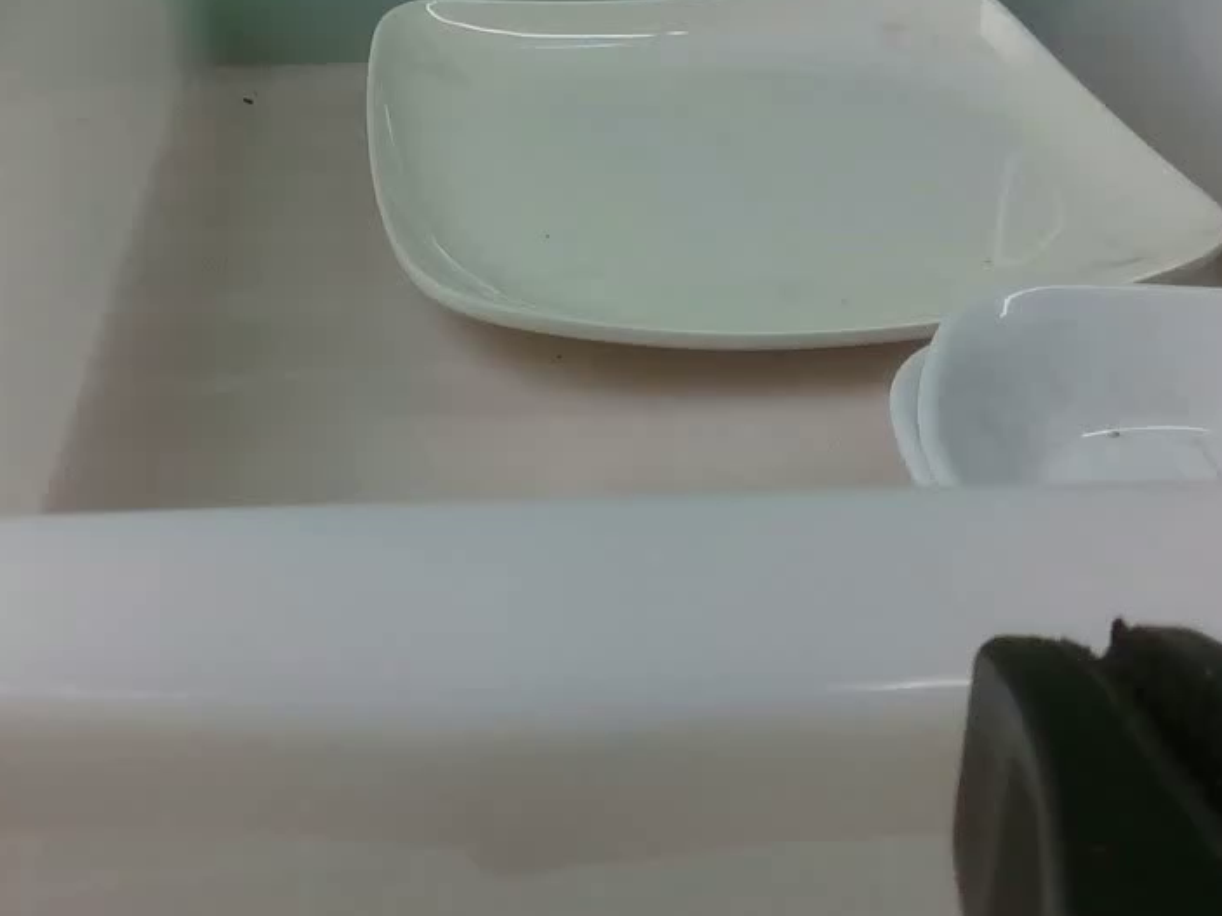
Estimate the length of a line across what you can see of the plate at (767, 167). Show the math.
Real size ≈ 23.4 cm
Opposite edges: (376, 187), (1143, 142)
Size in pixels = √((1143 - 376)² + (187 - 142)²) = 768 px
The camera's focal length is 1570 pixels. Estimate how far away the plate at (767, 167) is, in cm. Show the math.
Depth = focal length · real size / size in pixels = 1570 · 23.4 / 768 = 47.8 cm
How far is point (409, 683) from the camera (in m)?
0.13
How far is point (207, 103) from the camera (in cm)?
56.9
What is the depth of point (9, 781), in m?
0.14
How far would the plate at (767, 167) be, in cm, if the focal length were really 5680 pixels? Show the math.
Depth = focal length · real size / size in pixels = 5680 · 23.4 / 768 = 173.1 cm
